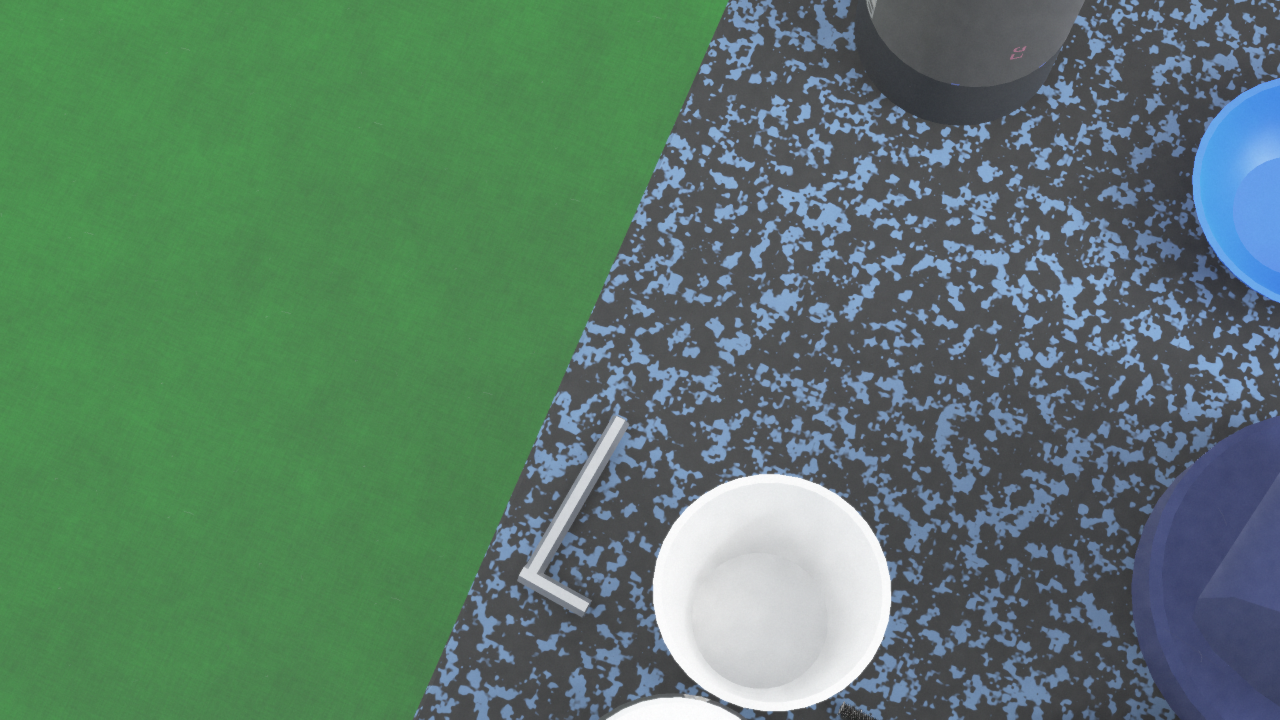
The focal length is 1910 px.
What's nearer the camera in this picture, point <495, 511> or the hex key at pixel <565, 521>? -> Pretty sure it's the hex key at pixel <565, 521>.
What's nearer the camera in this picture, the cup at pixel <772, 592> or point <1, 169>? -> Pretty sure it's the cup at pixel <772, 592>.
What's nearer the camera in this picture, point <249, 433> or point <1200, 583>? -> Pretty sure it's point <1200, 583>.
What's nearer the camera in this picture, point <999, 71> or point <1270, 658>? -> Pretty sure it's point <1270, 658>.
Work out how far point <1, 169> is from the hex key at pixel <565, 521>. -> Straight line: 89.6 cm.
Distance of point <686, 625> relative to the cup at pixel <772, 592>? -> roughly 4.1 cm
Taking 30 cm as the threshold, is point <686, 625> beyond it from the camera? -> yep
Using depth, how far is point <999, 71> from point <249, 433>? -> roughly 81.9 cm
